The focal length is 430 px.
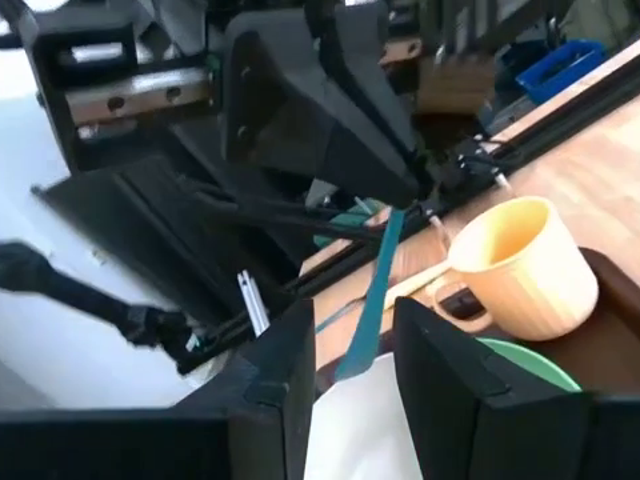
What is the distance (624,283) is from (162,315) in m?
0.75

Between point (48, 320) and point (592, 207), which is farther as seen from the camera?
point (48, 320)

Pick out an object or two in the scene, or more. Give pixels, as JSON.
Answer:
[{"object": "handle", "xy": [379, 286]}]

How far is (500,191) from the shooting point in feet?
1.99

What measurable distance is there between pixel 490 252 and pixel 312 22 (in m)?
0.27

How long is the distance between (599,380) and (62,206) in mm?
3226

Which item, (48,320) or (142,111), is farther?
(48,320)

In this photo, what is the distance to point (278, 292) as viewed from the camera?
2.502ft

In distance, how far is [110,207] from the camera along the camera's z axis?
2894mm

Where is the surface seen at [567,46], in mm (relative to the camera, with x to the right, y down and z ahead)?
(1667, -1309, 2937)

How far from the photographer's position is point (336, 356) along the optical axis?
545 mm

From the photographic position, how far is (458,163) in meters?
0.66

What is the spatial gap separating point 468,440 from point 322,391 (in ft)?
1.47

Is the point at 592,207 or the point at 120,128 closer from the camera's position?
the point at 120,128

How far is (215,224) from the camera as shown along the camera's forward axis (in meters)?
0.71

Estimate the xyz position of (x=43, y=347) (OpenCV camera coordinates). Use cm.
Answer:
(-204.6, 79.5, 313.0)

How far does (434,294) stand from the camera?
1.677ft

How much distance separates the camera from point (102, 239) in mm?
2971
